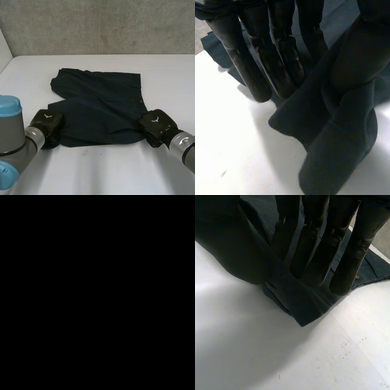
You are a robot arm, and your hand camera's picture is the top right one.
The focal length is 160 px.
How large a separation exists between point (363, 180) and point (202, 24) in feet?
2.185

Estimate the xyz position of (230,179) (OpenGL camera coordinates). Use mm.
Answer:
(-98, -131, -259)

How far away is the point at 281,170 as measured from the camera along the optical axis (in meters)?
0.248

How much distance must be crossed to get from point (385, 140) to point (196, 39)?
659 millimetres

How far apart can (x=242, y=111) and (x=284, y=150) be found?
0.131m

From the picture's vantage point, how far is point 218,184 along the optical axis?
0.851 feet

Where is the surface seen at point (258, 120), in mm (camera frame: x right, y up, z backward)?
(-65, -44, -315)

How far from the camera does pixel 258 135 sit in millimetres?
294

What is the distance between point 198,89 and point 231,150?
0.219 m

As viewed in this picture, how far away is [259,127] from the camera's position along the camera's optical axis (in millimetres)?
304

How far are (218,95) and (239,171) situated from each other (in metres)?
0.198

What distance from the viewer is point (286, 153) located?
262mm

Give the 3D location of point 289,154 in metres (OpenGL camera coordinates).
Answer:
(-0.005, -0.093, -0.260)

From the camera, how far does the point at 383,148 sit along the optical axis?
0.214 metres

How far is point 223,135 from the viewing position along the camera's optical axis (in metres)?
0.314

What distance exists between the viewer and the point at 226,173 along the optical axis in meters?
0.267

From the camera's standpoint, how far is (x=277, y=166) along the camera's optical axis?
0.830 feet
